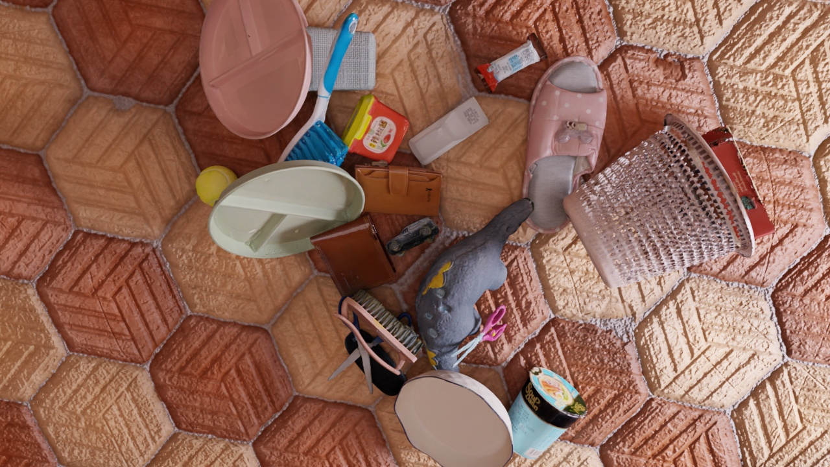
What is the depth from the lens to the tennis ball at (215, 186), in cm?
92.9
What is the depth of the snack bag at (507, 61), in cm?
90.0
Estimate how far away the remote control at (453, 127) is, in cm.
92.4
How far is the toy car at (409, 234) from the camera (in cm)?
95.1
